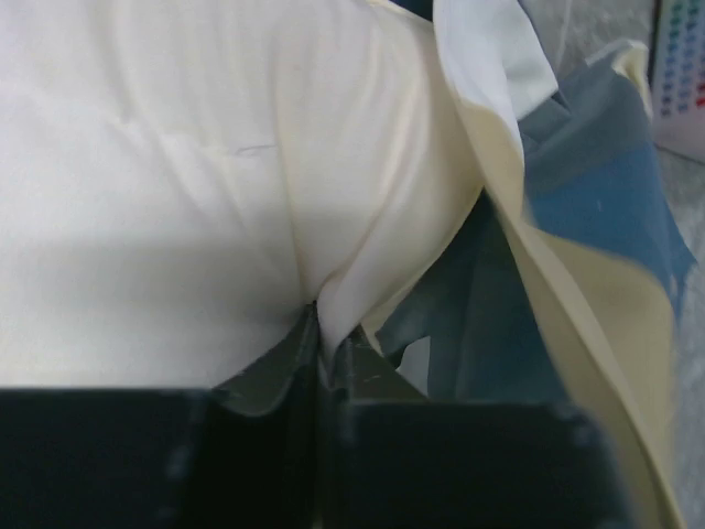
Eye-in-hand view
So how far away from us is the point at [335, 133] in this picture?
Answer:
Around 171 millimeters
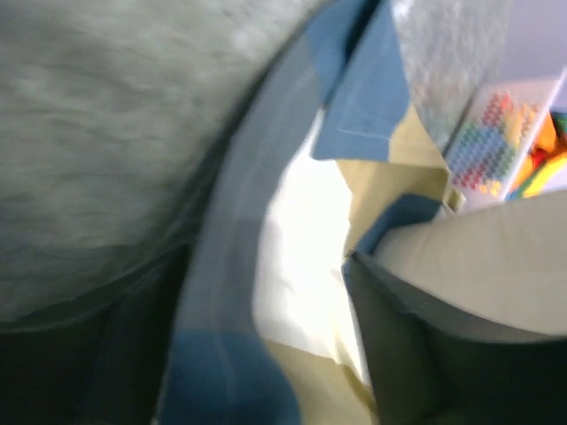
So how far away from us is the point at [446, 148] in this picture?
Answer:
Around 550 millimeters
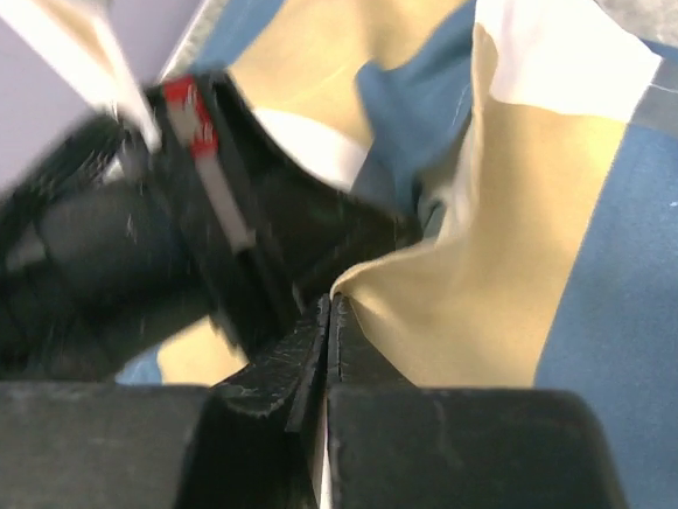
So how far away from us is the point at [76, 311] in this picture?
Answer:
Around 125 millimeters
